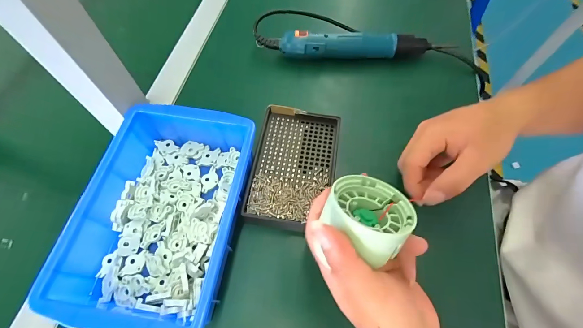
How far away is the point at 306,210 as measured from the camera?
11.14 inches

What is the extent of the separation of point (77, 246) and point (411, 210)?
0.926 feet

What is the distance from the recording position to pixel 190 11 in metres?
1.719

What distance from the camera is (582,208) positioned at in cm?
27.5

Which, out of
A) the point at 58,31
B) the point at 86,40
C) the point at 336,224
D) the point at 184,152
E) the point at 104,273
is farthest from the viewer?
the point at 184,152

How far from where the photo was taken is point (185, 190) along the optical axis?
30.3 cm

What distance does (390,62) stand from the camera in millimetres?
407

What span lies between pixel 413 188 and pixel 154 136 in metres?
0.292

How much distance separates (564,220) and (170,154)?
0.428 metres

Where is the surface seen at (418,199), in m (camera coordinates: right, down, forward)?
(0.122, 0.034, 0.270)

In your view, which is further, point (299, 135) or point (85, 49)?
point (299, 135)

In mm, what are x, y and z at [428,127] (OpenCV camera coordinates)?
(130, -35, 268)

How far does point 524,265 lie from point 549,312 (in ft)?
0.171

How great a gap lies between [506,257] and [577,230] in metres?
0.075

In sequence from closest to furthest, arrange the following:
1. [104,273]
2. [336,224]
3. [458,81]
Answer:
[336,224] < [104,273] < [458,81]

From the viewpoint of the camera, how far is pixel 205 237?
0.260 meters

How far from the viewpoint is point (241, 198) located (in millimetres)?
287

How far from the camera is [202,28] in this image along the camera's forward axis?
0.579 metres

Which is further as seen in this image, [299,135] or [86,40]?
[299,135]

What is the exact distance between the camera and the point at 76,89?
26.3 cm

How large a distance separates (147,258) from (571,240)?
0.410 meters

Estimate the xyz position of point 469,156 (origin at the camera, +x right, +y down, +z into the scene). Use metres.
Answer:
(0.160, -0.007, 0.254)

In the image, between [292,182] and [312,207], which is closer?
[312,207]
